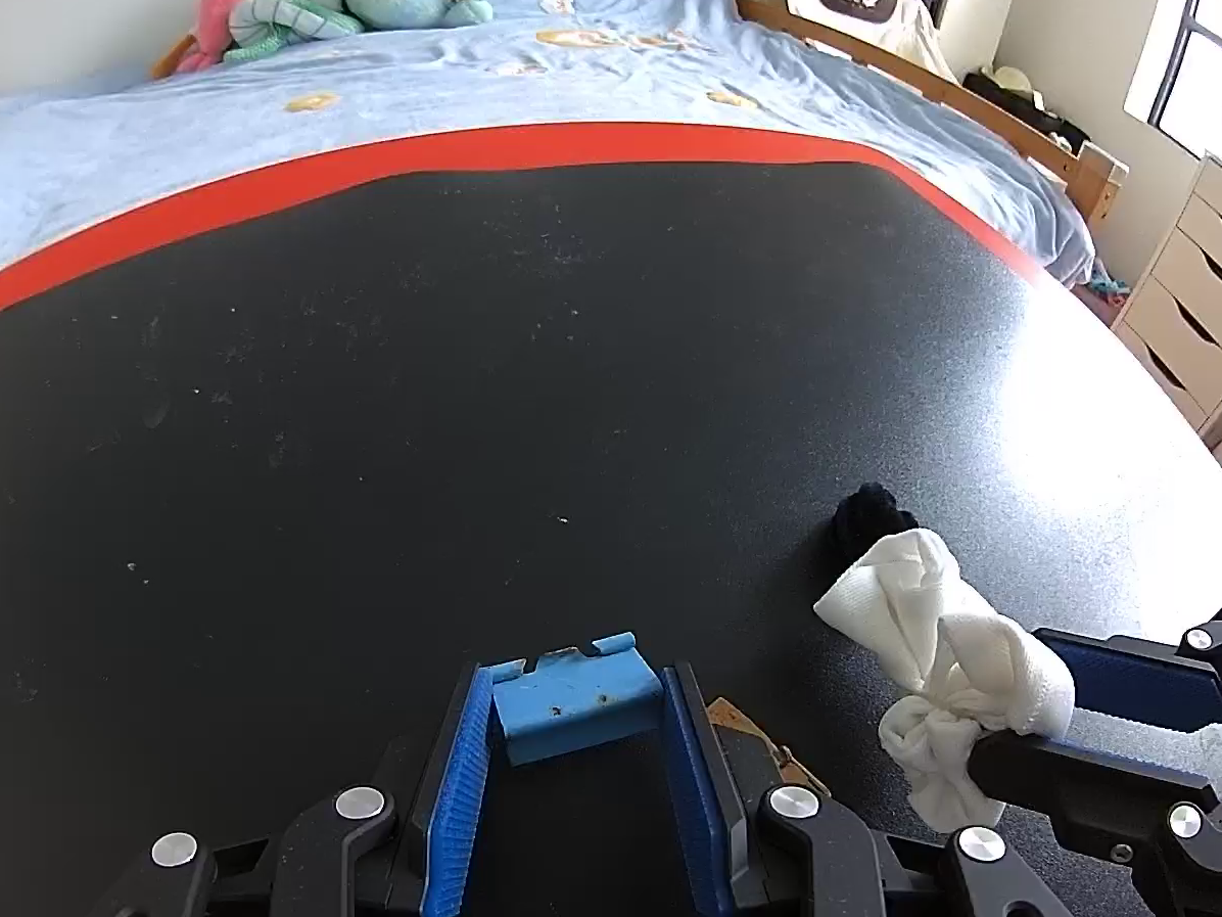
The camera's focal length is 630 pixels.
The estimated length of the blue plastic block near x=571, y=703 is 3.1 cm.
Relative to the camera, the blue plastic block near x=571, y=703 sits at a depth of 11.4 cm.
